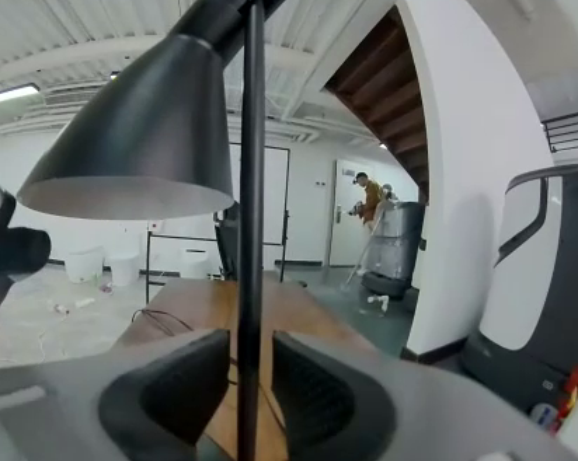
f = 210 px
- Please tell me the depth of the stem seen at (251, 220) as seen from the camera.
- about 0.09 m
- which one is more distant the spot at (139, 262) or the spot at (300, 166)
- the spot at (300, 166)
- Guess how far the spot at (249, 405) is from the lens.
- about 0.09 m
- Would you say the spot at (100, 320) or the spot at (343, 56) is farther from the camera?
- the spot at (343, 56)
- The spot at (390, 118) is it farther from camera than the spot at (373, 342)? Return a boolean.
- true
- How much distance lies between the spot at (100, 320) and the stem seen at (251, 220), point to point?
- about 2.32 m
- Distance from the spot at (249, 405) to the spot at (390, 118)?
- about 2.98 m
